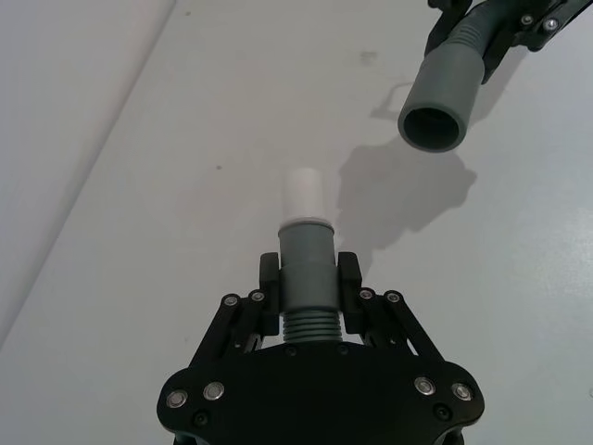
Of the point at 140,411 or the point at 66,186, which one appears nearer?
the point at 140,411

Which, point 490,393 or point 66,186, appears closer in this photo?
point 490,393

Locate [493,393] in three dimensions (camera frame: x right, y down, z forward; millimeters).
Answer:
(114, 97, 208)

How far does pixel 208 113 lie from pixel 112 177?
11.4 cm

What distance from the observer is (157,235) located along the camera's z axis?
30.4 cm

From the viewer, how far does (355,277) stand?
147 mm

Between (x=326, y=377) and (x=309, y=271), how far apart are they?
0.186 feet

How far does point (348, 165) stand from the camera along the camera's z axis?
0.311m

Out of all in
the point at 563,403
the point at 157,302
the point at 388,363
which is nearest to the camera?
the point at 388,363

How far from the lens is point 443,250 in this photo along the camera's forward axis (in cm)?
25.7

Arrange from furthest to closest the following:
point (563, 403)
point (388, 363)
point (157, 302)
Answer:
1. point (157, 302)
2. point (563, 403)
3. point (388, 363)

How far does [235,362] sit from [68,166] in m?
0.362

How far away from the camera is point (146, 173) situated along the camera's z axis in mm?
344

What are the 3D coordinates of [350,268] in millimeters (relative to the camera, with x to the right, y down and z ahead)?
(23, 18, 151)

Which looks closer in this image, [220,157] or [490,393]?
[490,393]

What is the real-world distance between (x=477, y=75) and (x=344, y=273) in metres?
0.103

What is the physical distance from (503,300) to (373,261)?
0.086 metres

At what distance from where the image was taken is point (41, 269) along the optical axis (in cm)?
30.6

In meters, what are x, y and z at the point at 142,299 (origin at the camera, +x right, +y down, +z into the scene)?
(-0.116, 0.057, 0.275)

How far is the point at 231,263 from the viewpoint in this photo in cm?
27.9

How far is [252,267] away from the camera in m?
0.274

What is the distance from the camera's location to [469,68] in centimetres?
15.3

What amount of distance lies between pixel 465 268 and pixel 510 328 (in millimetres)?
46
